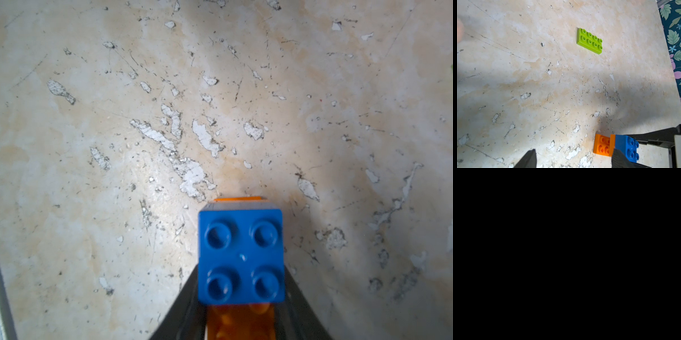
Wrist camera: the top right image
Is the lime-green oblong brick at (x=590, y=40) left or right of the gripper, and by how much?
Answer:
right: 3.0 cm
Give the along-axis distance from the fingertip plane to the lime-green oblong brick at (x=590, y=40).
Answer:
21.0 cm
